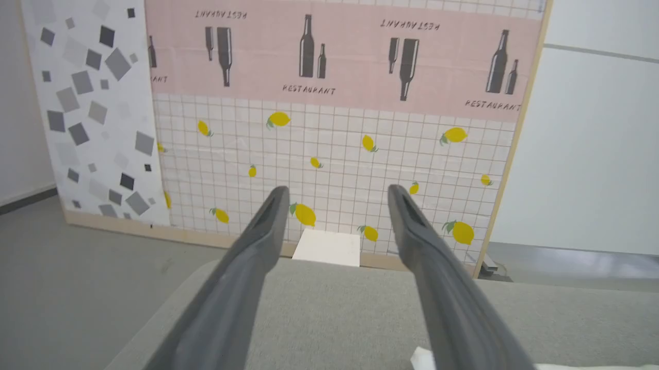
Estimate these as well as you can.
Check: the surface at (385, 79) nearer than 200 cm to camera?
yes

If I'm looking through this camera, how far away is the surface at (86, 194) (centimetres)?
109.5 cm.

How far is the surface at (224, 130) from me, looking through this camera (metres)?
The depth is 0.911 m.

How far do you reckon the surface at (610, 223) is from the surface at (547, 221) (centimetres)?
My estimate is 28.3 cm.

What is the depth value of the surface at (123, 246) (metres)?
About 1.084 m.

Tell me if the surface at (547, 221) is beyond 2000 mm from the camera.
no

